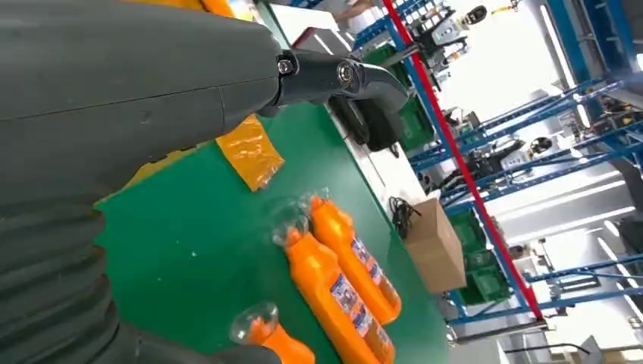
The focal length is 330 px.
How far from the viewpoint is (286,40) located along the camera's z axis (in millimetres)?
877

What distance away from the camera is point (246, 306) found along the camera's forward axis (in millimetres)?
422

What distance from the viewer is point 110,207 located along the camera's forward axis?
0.328 metres

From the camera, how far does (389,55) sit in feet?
7.360

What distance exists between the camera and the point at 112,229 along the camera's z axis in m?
0.321

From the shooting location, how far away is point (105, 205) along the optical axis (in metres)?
0.325
